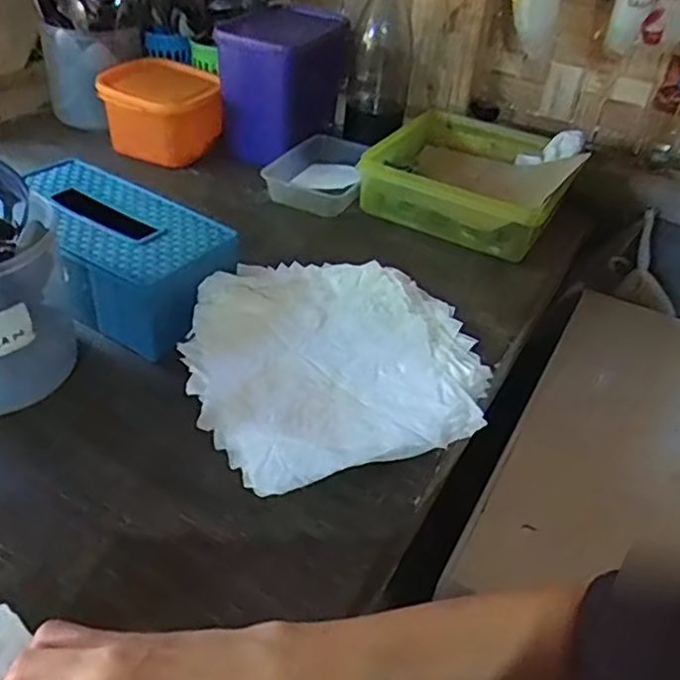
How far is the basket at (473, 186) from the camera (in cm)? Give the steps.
Edge pixels: (367, 149), (555, 211)
Real span ≈ 26.0 cm
Span in pixels = √((555 − 367)² + (211 − 149)²) = 198 px
Focal length ≈ 650 px
Distance = focal length × real span ÷ span in pixels = 650 × 26.0 ÷ 198 = 85.4 cm
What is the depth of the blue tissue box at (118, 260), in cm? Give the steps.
Edge pixels: (33, 171), (230, 270)
Real span ≈ 21.4 cm
Span in pixels = √((230 − 33)² + (270 − 171)²) = 220 px
Distance = focal length × real span ÷ span in pixels = 650 × 21.4 ÷ 220 = 63.2 cm
